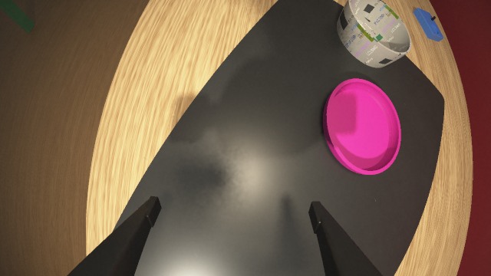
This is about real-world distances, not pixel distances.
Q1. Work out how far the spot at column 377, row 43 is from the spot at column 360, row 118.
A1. About 4.0 inches

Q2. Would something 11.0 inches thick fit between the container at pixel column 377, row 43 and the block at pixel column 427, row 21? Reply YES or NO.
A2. NO

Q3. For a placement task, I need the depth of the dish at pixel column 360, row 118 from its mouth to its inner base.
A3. About 0.7 inches

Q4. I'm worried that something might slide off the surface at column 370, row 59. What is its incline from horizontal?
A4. About 83 degrees

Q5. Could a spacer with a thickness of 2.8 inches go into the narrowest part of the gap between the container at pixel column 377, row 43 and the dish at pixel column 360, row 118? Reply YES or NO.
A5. NO

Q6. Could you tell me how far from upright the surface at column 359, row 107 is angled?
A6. About 90 degrees

